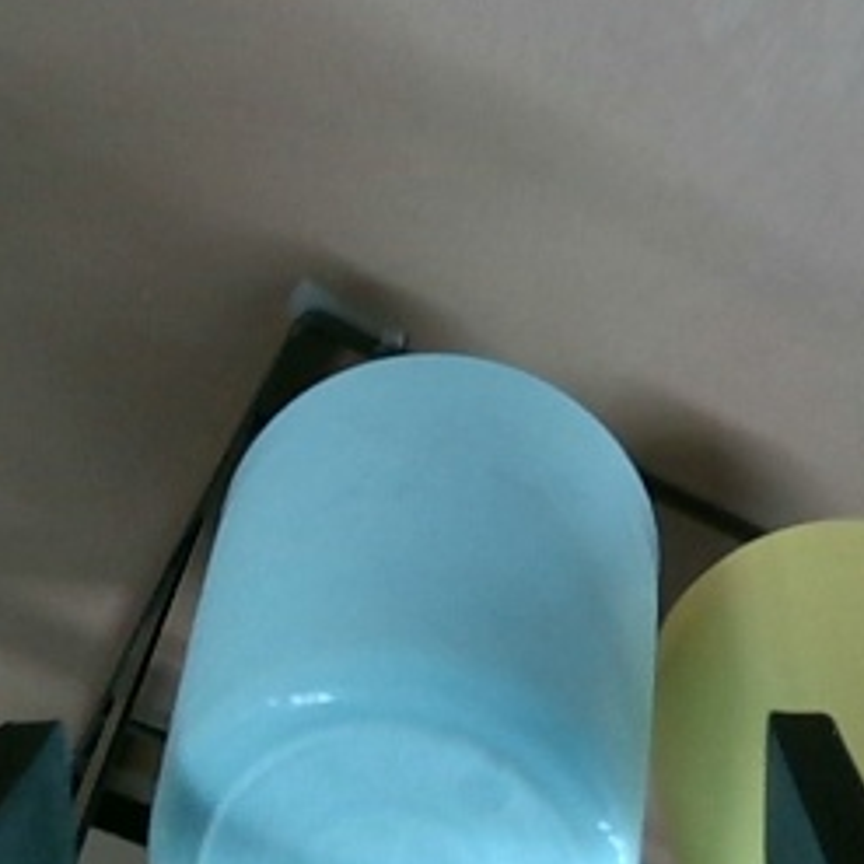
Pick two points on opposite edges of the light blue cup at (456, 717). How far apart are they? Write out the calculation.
Real size ≈ 6.0 cm
Edges: (181, 693), (648, 734)
Size in the image = √((648 − 181)² + (734 − 693)²) = 469 px
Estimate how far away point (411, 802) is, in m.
0.157
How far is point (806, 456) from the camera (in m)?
0.323
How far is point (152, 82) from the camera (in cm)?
29.1
